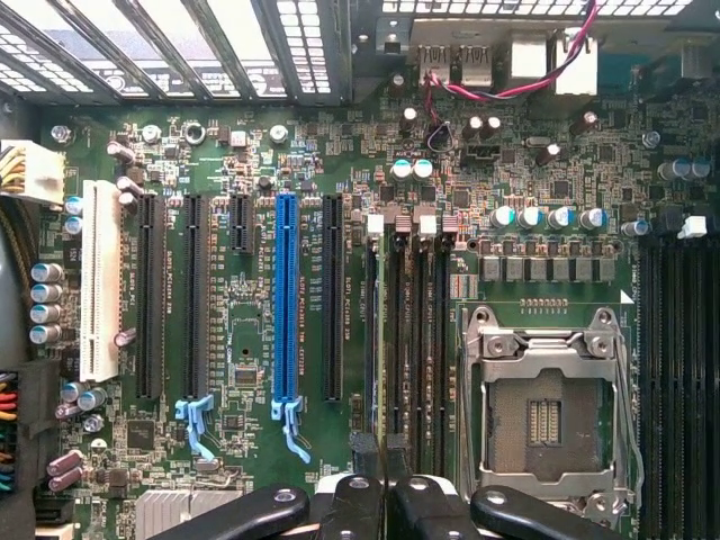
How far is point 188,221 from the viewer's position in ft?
0.643

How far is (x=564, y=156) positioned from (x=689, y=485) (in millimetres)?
161

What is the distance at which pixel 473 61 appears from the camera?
18.9cm

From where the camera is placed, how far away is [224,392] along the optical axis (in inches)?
7.98

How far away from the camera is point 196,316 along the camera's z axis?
19.8 centimetres

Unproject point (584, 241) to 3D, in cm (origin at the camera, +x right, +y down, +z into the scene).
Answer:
(10.5, -1.6, 20.4)

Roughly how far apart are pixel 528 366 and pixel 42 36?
0.224 metres

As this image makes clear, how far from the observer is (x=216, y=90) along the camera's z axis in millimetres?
193

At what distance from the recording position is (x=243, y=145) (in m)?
0.204

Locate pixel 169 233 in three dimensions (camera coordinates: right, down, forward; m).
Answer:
(-0.088, -0.019, 0.204)

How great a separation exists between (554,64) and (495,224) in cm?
6.8

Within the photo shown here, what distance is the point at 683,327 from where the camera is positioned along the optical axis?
0.203 meters

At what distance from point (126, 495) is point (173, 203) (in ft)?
0.447

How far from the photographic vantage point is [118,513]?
7.92 inches
